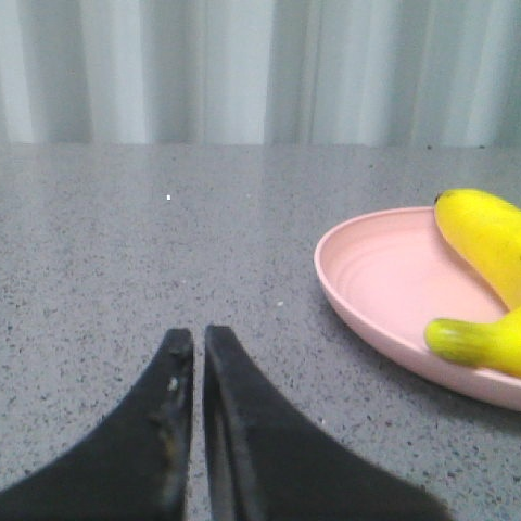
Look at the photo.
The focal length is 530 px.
How far laterally do the gripper fingers have to travel to be aligned with the banana? -> 167 millimetres right
Along the approach axis only, how far from the fingertips to the pink plate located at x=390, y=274? -> 207 millimetres
Give the along-axis distance from the fingertip plane to the banana. -> 180 millimetres
Camera view: the pink plate left or right of the gripper? -> right
